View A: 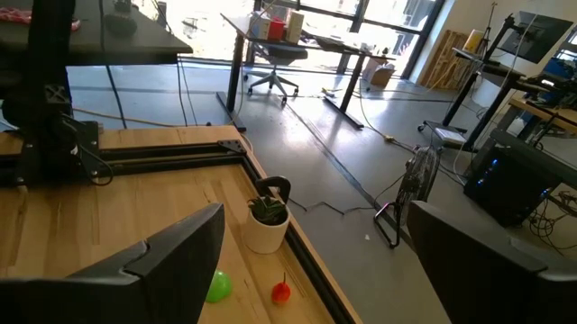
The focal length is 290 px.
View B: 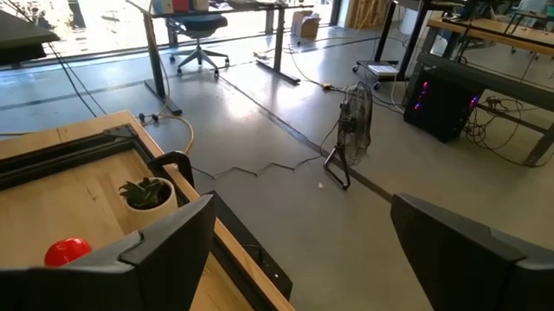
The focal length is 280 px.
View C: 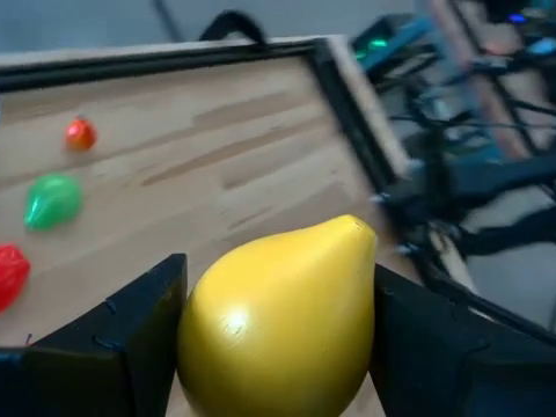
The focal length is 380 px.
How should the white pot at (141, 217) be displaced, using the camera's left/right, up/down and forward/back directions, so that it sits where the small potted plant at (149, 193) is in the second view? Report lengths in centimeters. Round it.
right: 1, up: 3 and forward: 1
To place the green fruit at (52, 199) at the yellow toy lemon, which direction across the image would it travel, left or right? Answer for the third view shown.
right
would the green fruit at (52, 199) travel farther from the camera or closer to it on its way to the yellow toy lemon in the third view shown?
closer
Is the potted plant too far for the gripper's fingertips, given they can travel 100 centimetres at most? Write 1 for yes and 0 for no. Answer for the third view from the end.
0
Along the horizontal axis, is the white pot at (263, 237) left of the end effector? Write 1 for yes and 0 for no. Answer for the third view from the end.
1
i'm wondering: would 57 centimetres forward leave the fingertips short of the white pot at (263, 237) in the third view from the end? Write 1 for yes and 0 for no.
0
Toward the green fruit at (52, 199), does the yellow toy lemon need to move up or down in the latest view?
up
